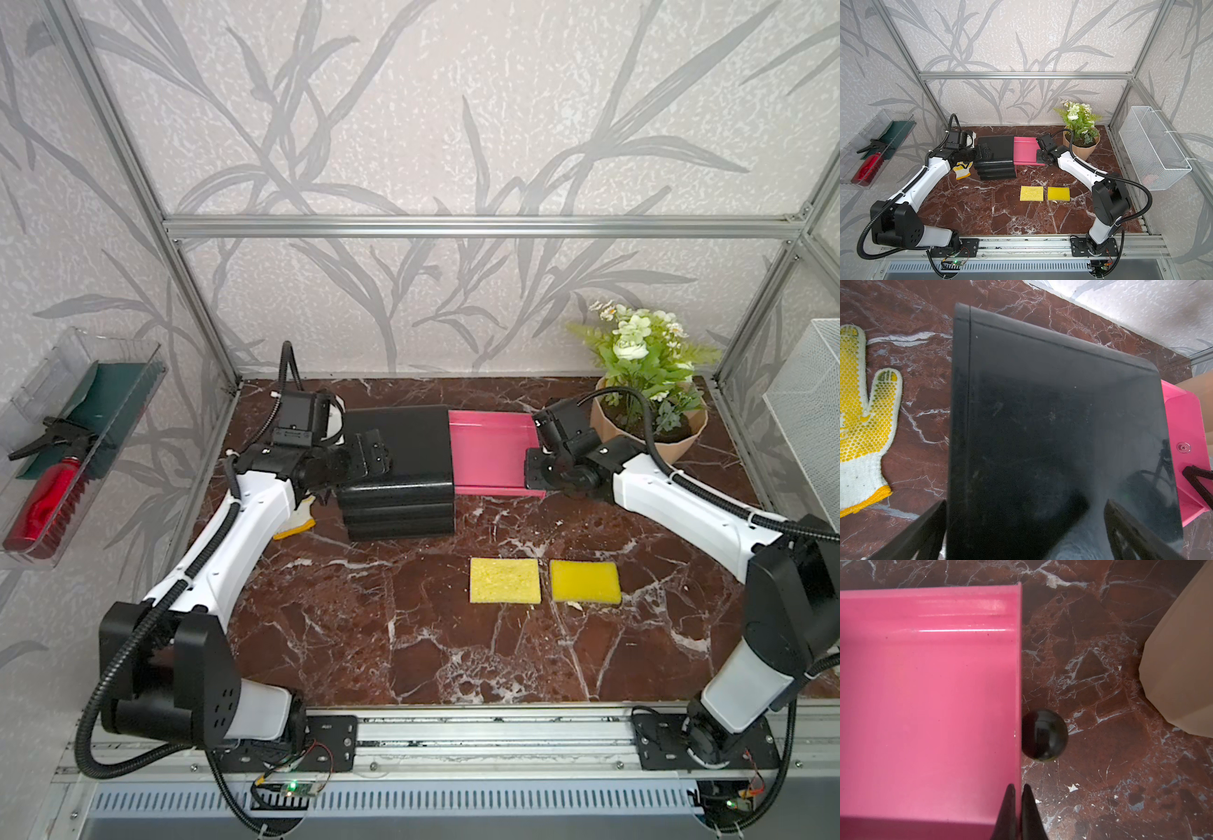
Distance of point (x=902, y=593) relative to point (x=1048, y=682)? (in m) No need to be exact. 0.18 metres.
How far away does point (x=902, y=593) sit from the point where this was shot? (in m) No need to be exact. 0.10 metres.
Could you figure out which of point (x=1078, y=623) and the pink drawer at (x=907, y=696) is farther away? Point (x=1078, y=623).
Tell me how far into the scene point (x=962, y=702) sits, measured from the camera. (in m) No need to be exact. 0.12 metres.
need distance the pink drawer at (x=907, y=696) to point (x=1112, y=824)
(in m) No need to be exact. 0.26 metres.
I'd like the distance from the camera to point (x=854, y=814). (in m) No need to be exact. 0.11 metres.
Distance of point (x=918, y=686) from the lens? (in m) No need to be exact. 0.12 metres.
Depth to point (x=1112, y=824), please. (in m) No need to be exact. 0.20 metres.
